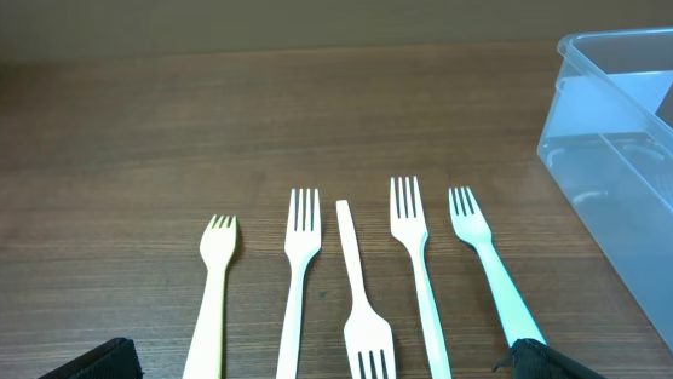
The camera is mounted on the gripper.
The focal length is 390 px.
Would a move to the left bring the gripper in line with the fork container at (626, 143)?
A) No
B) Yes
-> A)
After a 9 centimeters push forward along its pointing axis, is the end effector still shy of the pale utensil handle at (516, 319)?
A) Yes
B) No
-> A)
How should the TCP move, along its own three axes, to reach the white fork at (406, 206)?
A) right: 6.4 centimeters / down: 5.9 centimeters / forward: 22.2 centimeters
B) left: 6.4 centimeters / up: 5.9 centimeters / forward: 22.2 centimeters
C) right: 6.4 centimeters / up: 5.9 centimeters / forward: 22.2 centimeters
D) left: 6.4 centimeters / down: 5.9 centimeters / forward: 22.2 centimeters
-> A)
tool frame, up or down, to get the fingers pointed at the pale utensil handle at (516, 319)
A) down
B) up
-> A)
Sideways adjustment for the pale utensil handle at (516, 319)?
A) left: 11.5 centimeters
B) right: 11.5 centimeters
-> B)
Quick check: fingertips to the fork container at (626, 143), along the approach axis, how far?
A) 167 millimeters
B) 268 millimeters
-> A)
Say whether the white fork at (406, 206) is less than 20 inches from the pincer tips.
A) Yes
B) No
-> A)
